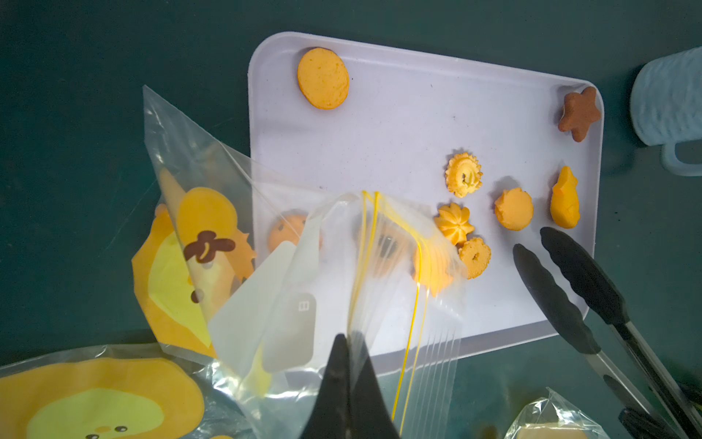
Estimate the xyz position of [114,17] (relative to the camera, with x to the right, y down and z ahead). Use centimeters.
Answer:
(-15.2, -11.8, 16.0)

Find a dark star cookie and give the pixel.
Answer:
(579,112)

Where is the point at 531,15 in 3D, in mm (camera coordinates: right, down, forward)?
(190, -189, 253)

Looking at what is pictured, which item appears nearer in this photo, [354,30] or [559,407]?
[354,30]

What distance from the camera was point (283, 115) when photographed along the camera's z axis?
0.628 ft

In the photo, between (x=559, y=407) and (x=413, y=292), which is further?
(x=559, y=407)

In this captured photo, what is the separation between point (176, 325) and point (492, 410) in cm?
33.4

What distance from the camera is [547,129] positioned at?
26.9cm

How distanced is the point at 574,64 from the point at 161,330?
0.463 metres

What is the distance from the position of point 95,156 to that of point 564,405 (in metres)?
0.514

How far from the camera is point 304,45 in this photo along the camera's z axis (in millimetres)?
190

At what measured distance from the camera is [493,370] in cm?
27.5

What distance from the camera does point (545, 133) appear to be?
26.9 cm

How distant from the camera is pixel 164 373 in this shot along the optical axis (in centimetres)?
17.4

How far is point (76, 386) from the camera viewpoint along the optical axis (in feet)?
0.540

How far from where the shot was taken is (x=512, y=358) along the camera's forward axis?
0.282 m

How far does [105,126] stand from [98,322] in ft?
0.412

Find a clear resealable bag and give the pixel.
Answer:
(289, 266)

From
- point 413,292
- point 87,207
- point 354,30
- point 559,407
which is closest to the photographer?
point 87,207
